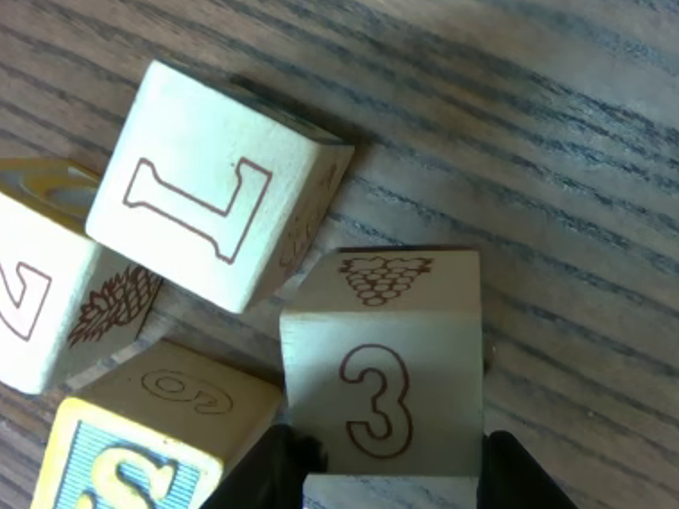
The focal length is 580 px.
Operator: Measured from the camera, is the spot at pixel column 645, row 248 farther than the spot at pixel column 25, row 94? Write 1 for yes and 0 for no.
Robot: 0
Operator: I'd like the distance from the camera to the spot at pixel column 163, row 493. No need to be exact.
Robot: 102 millimetres from the camera.
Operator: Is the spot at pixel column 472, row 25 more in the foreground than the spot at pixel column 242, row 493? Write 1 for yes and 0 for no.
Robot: 0
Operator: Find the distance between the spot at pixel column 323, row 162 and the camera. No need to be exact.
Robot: That's 93 millimetres.
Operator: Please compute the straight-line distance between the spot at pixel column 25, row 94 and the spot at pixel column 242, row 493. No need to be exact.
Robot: Close to 100 millimetres.
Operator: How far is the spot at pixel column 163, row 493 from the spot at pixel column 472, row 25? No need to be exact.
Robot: Just about 100 millimetres.
